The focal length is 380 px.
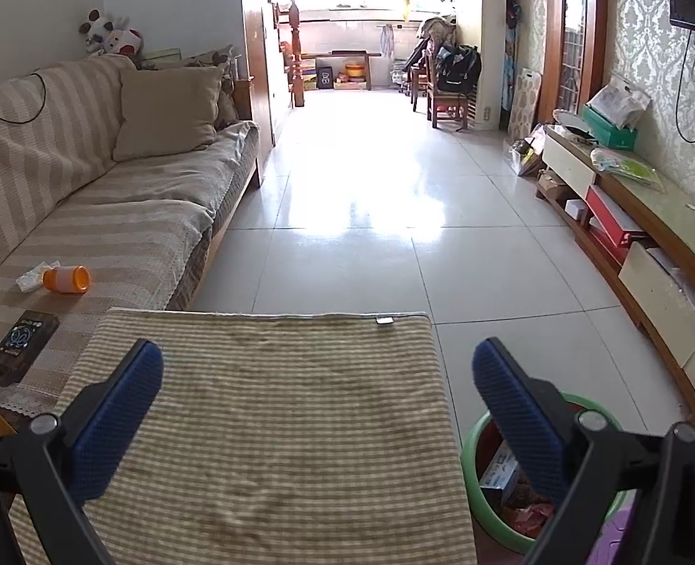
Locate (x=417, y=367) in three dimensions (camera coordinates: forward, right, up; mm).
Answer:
(515, 96, -118)

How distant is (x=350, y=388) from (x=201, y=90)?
1464 millimetres

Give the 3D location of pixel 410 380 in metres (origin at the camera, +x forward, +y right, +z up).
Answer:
(0.498, 0.085, -0.132)

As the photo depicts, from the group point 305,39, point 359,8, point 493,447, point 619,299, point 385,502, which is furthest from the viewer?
point 305,39

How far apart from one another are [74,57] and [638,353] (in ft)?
8.966

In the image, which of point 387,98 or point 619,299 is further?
point 387,98

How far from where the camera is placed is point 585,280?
4.428ft

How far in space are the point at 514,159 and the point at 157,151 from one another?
205.7cm

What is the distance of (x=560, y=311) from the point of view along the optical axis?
1.229 meters

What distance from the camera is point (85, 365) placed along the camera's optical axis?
0.482 metres

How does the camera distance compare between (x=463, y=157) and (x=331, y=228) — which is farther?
(x=463, y=157)

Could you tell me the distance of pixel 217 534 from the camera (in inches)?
12.82

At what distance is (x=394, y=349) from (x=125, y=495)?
409mm

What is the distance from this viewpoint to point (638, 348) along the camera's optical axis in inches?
41.20

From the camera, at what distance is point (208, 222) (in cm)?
105.5

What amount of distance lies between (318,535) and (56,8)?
82.80 inches

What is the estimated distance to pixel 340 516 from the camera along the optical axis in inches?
13.95

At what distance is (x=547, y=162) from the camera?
5.626ft

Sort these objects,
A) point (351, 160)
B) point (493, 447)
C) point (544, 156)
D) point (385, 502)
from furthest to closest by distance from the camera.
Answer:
1. point (351, 160)
2. point (544, 156)
3. point (493, 447)
4. point (385, 502)

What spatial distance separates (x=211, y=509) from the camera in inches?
13.72

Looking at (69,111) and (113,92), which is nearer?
(69,111)

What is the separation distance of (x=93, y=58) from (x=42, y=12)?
383mm

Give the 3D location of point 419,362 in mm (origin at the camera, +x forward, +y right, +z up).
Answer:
(523, 100, -112)
